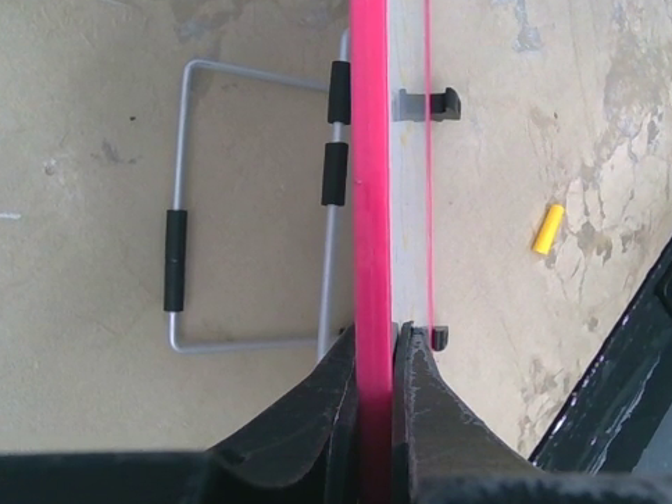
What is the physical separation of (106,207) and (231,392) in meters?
0.120

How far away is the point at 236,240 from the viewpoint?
0.342m

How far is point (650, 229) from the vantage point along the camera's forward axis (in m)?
0.514

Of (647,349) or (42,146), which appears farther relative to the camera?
(647,349)

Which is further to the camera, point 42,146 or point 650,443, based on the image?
point 650,443

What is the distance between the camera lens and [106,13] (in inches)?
11.97

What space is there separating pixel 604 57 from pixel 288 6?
280 millimetres

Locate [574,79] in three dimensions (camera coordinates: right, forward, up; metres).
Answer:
(0.191, 0.454, 0.138)

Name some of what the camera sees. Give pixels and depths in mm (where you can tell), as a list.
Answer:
- wire stand (178, 236)
- black clip (431, 106): 381 mm

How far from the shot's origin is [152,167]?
319 mm

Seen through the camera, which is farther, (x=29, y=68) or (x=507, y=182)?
(x=507, y=182)

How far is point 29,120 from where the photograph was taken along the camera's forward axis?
11.58 inches

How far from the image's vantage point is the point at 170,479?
35mm

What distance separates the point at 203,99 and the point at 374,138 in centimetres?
24.8

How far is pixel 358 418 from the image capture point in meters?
0.097

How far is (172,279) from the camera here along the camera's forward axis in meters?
0.325

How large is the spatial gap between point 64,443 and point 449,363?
238 mm

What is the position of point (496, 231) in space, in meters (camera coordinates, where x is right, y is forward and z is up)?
(0.119, 0.430, 0.015)
